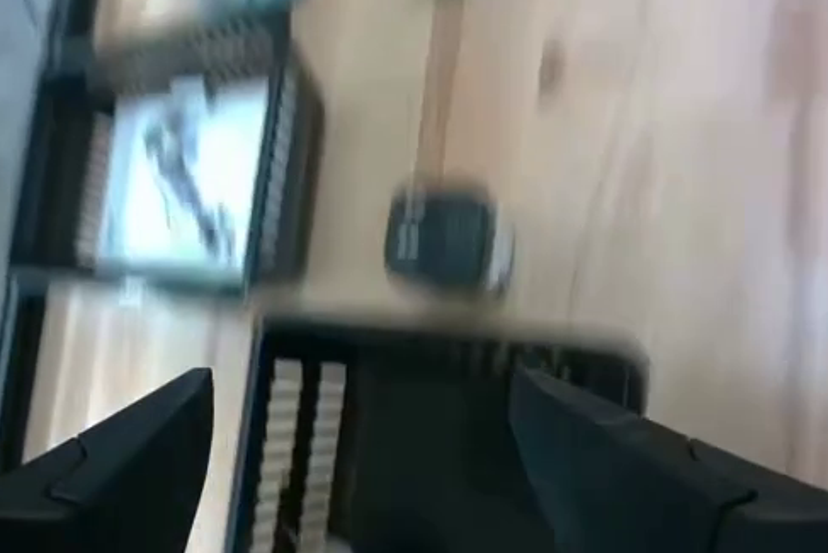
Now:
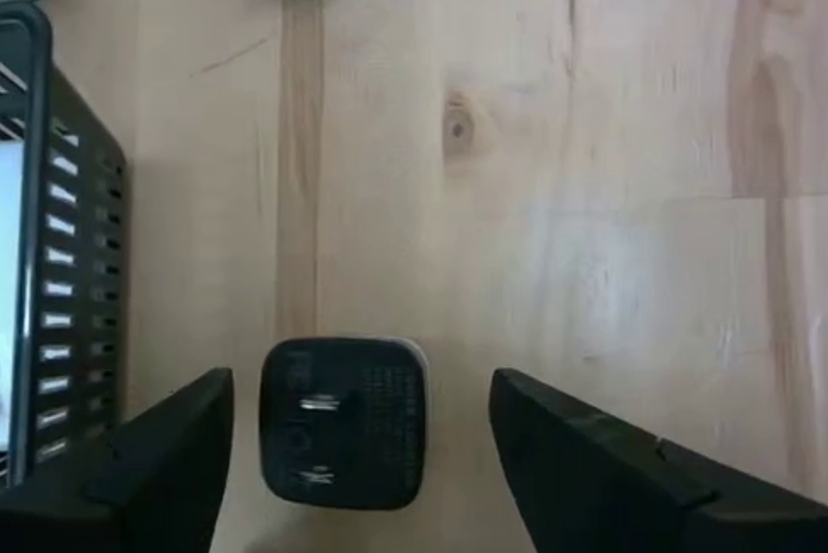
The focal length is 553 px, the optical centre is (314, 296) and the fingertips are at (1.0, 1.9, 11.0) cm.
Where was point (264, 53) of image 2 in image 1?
[420, 32]
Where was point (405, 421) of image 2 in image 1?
[476, 238]
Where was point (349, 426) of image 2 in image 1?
[440, 240]
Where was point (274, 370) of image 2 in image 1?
[398, 210]
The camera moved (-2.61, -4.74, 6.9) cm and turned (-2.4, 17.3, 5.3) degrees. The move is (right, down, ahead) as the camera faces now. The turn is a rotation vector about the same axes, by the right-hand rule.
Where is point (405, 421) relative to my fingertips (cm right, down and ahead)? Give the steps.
Same point in image 1: (476, 238)
Lens distortion: small
With the camera's turn undone = (476, 238) rotated by (2.4, -17.3, -5.3) degrees = (298, 210)
Parallax in y = 210 - 421 = -211 px
Pixels from centre = 210 - 296 = -86 px
Depth = (focal length * move down - pixels from centre * move ahead) / parallax = (553 * (-4.74) - (-86) * 6.9) / (-211) = (-2621.22 - (-593.4)) / (-211) = -2027.82 / (-211) = 9.6 cm
Right of the camera = (x - centre x) * depth / focal length = (405 - 314) * 9.6 / 553 = 1.6 cm
Down from the camera = (y - centre y) * depth / focal length = (421 - 296) * 9.6 / 553 = 2.2 cm
From the fingertips = (right, down, depth) - fingertips = (1.6, 2.2, 9.6) - (1.0, 1.9, 11.0) = (0.6, 0.3, -1.4) cm
Between the fingers? yes
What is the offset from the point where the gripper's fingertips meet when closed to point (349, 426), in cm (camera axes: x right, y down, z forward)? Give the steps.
Same point in image 1: (440, 240)
Lens distortion: small
With the camera's turn undone = (440, 240) rotated by (2.4, -17.3, -5.3) degrees = (265, 214)
Parallax in y = 214 - 426 = -212 px
Pixels from centre = 214 - 296 = -82 px
Depth = (focal length * move down - pixels from centre * move ahead) / parallax = (553 * (-4.74) - (-82) * 6.9) / (-212) = (-2621.22 - (-565.8)) / (-212) = -2055.42 / (-212) = 9.7 cm
Right of the camera = (x - centre x) * depth / focal length = (349 - 314) * 9.7 / 553 = 0.6 cm
Down from the camera = (y - centre y) * depth / focal length = (426 - 296) * 9.7 / 553 = 2.3 cm
From the fingertips = (right, down, depth) - fingertips = (0.6, 2.3, 9.7) - (1.0, 1.9, 11.0) = (-0.4, 0.4, -1.3) cm
Between the fingers? yes
